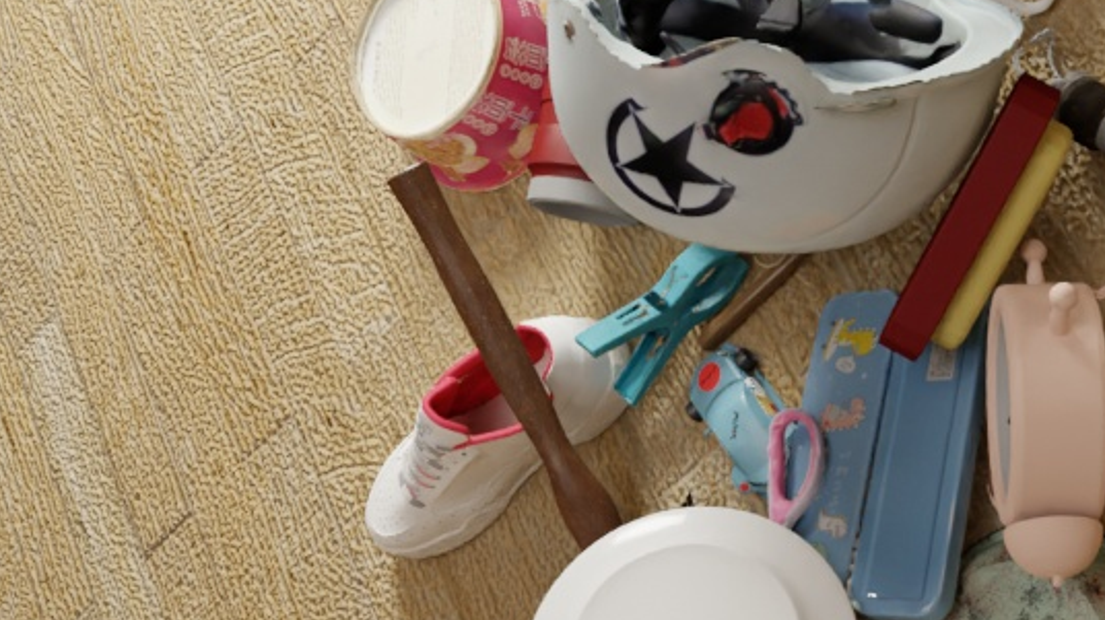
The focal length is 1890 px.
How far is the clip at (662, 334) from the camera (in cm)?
121.6
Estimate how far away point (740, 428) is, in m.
1.18
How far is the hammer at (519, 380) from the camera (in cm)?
118.1
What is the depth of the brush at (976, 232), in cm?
106.0
